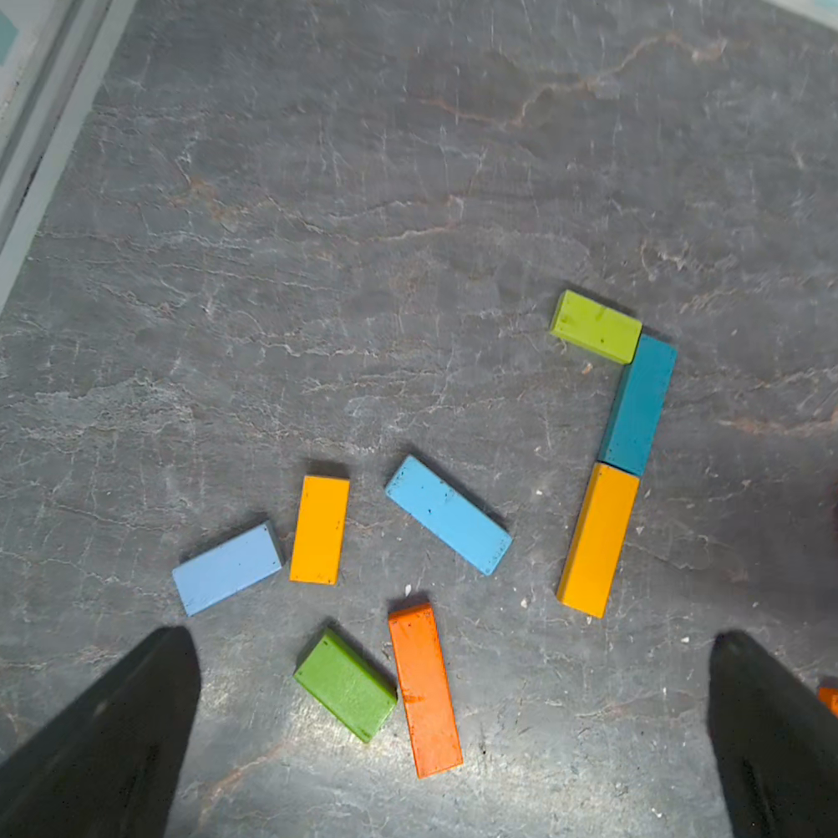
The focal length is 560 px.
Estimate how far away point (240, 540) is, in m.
0.346
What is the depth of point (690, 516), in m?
0.401
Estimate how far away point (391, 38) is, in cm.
42.1
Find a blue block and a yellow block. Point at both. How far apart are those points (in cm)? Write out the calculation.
Blue block: pixel (415, 488), depth ≈ 36.4 cm
Yellow block: pixel (610, 495), depth ≈ 38.2 cm
Gap across the image ≈ 13.2 cm
Depth gap = 38.2 - 36.4 = 1.8 cm
Straight-line distance = sqrt(gap across the image^2 + depth gap^2) = sqrt(13.2^2 + 1.8^2) = 13.3 cm
